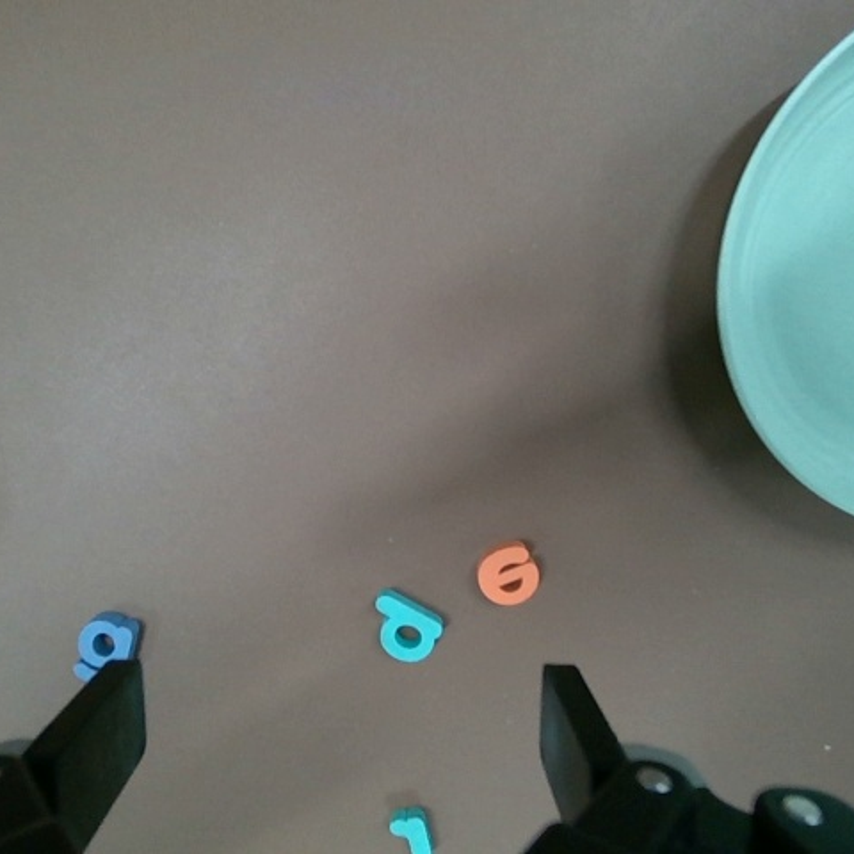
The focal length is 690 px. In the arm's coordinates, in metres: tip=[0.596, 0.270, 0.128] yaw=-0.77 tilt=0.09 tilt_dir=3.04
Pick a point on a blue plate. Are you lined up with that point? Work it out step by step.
Blue plate: pixel (838, 274)
Spot straight below the gripper: (388, 515)
Gap right in the picture ≈ 0.175 m
Gap up in the picture ≈ 0.098 m
Picture right, in the arm's axes = (cos(yaw), sin(yaw)) = (cos(-0.77), sin(-0.77)) = (0.718, -0.696)
Picture up, in the arm's axes = (-sin(yaw), cos(yaw)) = (0.696, 0.718)
Move = gap right * picture right + gap up * picture up = 0.175 * (0.718, -0.696) + 0.098 * (0.696, 0.718) = (0.194, -0.051) m
New position = tip + move = (0.596, 0.270) + (0.194, -0.051) = (0.790, 0.219) m
Length of the move = sqrt(0.194^2 + (-0.051)^2) = 0.201 m
Lined up (within 0.02 m)? 0.201 >= 0.02, so no
